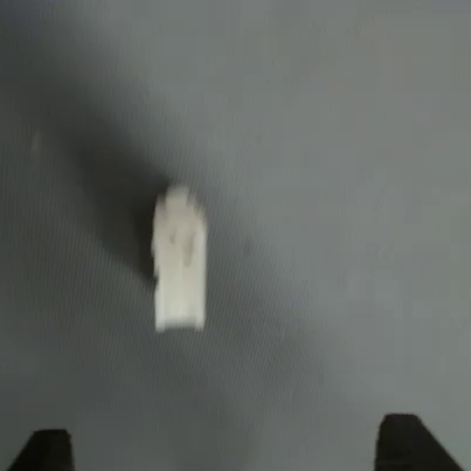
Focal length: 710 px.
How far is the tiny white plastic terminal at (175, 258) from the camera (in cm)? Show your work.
Physical size ≈ 1.3 cm
Opposite edges: (153, 258), (206, 258)
Size in pixels = 206 - 153 = 53 px
Depth = focal length * physical size / size in pixels = 710 * 1.3 / 53 = 17.4 cm
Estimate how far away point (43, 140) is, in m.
0.176
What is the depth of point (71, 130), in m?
0.176
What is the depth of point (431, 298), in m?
0.201
